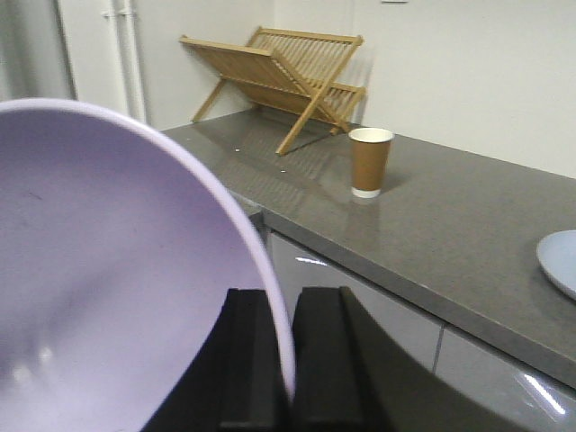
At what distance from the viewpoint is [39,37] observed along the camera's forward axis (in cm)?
112.7

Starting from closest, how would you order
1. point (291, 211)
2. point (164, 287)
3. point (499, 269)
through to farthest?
point (164, 287)
point (499, 269)
point (291, 211)

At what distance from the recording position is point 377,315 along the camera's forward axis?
2.555ft

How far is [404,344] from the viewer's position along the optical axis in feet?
2.51

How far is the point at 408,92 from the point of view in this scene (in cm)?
128.0

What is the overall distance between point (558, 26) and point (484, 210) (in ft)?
1.44

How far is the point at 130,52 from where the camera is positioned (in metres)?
1.25

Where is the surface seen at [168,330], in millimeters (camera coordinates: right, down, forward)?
(-44, 47, 164)

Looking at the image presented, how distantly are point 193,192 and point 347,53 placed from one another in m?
1.18

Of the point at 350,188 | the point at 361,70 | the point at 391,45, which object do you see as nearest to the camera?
the point at 350,188

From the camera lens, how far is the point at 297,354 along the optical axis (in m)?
0.10

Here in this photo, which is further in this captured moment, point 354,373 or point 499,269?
point 499,269

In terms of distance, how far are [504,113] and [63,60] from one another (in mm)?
1125

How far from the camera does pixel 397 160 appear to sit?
115.1 cm

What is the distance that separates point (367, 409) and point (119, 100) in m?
1.35

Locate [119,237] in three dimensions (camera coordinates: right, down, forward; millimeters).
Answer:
(-60, 12, 159)

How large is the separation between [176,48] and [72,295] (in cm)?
132.3

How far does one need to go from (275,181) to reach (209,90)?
0.60 m

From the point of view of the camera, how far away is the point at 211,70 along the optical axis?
1.47 m

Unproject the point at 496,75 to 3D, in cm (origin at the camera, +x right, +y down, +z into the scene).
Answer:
(50.3, -30.8, 109.4)

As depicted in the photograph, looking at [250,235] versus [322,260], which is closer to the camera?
[250,235]

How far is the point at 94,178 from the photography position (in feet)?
0.47

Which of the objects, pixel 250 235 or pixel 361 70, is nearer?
pixel 250 235
